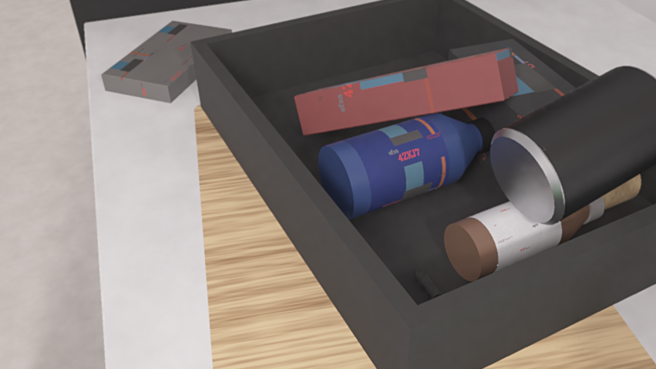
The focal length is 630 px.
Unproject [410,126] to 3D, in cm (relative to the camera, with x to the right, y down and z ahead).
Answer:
(6.6, -4.6, 50.7)

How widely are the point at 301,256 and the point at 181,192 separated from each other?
13.7cm

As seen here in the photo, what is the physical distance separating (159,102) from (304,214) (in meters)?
0.30

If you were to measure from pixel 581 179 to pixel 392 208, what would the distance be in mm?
169

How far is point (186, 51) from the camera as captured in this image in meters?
0.73

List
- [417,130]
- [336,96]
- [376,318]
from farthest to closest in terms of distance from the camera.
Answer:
[336,96]
[417,130]
[376,318]

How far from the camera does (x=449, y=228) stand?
464 millimetres

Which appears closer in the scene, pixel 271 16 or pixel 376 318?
pixel 376 318

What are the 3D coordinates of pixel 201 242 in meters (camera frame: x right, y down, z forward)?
(-0.101, 0.047, 0.506)

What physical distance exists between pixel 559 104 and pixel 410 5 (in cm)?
32.3

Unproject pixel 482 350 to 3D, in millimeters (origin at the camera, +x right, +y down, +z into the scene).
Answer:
(97, 104, 394)

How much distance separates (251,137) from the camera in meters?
0.52

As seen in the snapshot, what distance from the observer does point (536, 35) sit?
0.79m

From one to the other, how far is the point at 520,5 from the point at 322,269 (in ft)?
1.92

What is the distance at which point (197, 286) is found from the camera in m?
0.47

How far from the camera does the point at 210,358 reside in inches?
16.50

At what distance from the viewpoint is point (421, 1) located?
0.71 meters

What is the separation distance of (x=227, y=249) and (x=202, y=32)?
1.192ft

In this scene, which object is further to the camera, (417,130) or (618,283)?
(417,130)

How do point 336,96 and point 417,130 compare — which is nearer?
point 417,130

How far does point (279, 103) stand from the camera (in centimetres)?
66.8

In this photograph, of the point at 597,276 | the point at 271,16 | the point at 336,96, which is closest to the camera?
the point at 597,276

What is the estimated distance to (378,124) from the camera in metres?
0.63
